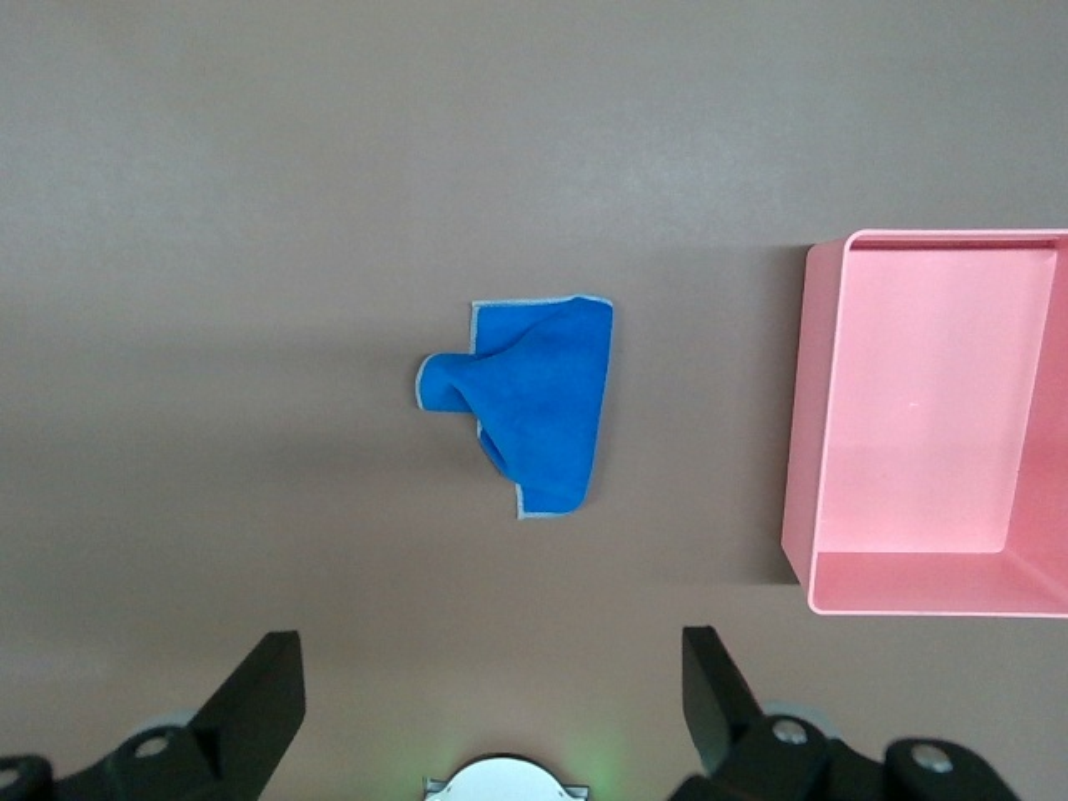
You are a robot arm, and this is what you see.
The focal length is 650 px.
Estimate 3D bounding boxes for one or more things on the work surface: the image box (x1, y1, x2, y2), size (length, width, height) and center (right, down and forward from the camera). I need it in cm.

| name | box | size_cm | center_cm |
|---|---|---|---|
| blue cloth | [416, 295, 614, 519] | [21.6, 16.6, 5.9] | [-2.2, 0.9, 59.8] |

